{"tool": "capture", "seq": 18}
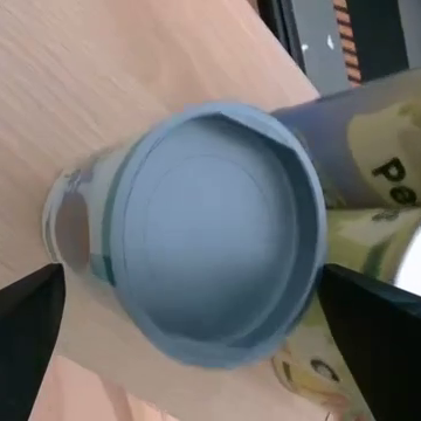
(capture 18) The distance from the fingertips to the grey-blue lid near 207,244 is 0.015 m.
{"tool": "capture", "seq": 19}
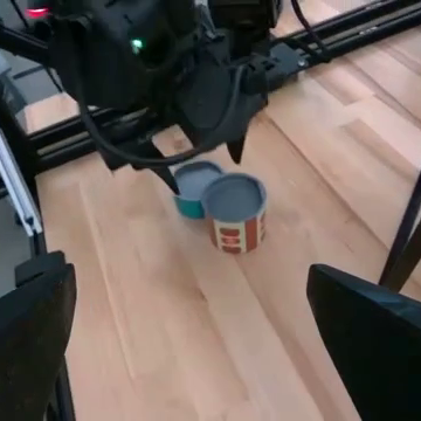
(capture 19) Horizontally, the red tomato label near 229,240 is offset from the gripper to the right.
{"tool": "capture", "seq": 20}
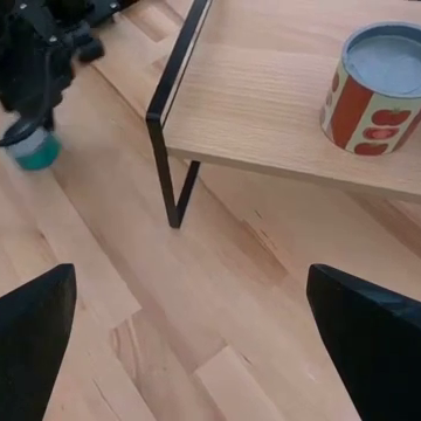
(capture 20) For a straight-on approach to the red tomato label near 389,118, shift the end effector 0.128 m right and 0.028 m up.
